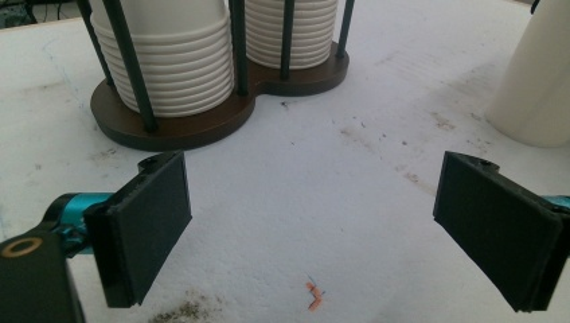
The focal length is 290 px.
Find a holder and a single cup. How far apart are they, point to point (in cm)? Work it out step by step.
Holder: at (203, 124), depth: about 17.5 cm
Single cup: at (538, 81), depth: about 17.7 cm
Difference across the image: about 20.5 cm
Depth difference = 17.7 - 17.5 = 0.2 cm
Total distance = sqrt(difference across the image^2 + depth difference^2) = sqrt(20.5^2 + 0.2^2) = 20.5 cm
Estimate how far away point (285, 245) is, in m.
0.133
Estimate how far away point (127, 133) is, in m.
0.165
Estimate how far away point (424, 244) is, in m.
0.138
